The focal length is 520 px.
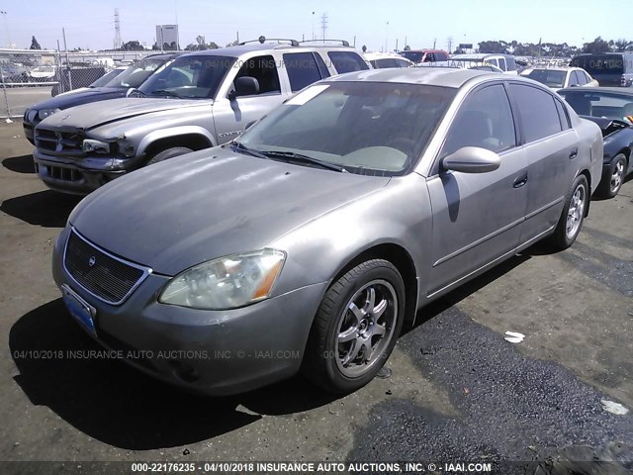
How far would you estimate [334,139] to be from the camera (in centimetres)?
359

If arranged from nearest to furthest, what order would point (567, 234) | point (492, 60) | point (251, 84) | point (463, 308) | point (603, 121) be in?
1. point (463, 308)
2. point (567, 234)
3. point (251, 84)
4. point (603, 121)
5. point (492, 60)

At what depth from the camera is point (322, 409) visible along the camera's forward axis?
9.29ft

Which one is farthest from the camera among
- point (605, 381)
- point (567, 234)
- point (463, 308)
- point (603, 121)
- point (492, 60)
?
point (492, 60)

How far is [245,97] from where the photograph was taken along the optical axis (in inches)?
257

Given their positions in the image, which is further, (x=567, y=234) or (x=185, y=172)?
(x=567, y=234)

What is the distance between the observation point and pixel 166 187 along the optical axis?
3.19 metres

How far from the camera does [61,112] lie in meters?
6.25

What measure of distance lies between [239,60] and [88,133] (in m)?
2.07

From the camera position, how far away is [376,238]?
2783 mm

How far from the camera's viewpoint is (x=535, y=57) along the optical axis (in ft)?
143

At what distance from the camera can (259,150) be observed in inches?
147

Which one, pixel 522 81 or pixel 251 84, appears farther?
pixel 251 84

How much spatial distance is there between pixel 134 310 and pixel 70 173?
3.92m

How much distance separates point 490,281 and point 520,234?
1.89 feet

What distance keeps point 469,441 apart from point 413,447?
0.29m

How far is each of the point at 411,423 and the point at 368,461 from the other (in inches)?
14.8

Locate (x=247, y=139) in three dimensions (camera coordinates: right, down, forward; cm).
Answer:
(-52, -75, 400)

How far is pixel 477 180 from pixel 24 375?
3020 mm

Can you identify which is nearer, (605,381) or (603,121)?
(605,381)

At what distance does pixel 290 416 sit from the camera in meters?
2.77

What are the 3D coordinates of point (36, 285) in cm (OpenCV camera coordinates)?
(-222, 38, 415)

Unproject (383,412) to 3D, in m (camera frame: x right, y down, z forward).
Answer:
(0.36, 0.94, 2.82)
